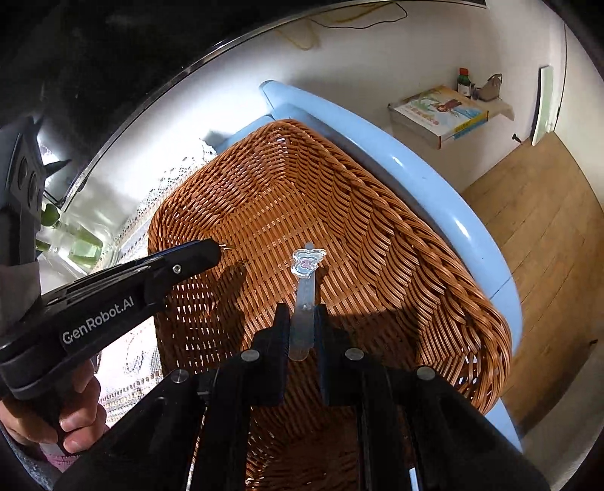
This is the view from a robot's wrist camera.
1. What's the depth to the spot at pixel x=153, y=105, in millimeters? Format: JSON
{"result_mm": 272}
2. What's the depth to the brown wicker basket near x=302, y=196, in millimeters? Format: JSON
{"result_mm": 228}
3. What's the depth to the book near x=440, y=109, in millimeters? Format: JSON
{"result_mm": 405}
